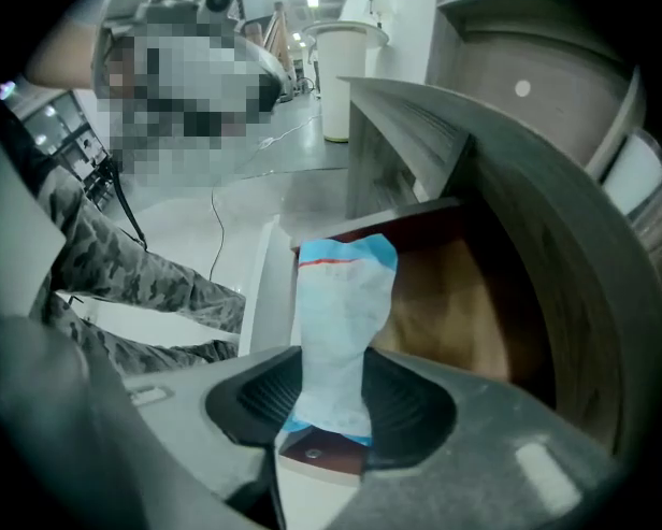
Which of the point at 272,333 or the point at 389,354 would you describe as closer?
the point at 389,354

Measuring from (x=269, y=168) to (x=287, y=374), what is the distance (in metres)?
0.991

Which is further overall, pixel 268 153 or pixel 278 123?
pixel 278 123

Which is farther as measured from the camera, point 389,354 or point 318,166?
point 318,166

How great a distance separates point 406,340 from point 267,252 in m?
0.143

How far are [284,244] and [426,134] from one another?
0.567 ft

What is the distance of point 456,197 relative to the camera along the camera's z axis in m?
0.107

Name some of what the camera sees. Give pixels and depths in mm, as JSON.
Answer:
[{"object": "light-blue packet", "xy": [341, 312], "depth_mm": 104}, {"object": "drawer", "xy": [460, 303], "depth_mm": 117}]

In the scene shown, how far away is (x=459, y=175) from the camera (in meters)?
0.092

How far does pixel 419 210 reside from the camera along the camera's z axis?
4.66 inches

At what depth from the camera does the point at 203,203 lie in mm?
906

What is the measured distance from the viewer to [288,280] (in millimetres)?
154

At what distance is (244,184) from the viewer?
0.796 m

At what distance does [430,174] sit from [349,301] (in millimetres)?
134

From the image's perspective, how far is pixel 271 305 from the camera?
12.9 centimetres

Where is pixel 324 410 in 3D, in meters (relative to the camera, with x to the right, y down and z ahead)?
(-0.005, 0.102, 0.091)

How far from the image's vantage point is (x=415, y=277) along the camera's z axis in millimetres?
144

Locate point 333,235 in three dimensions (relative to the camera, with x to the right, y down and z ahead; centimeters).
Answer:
(0.2, -2.7, 14.6)
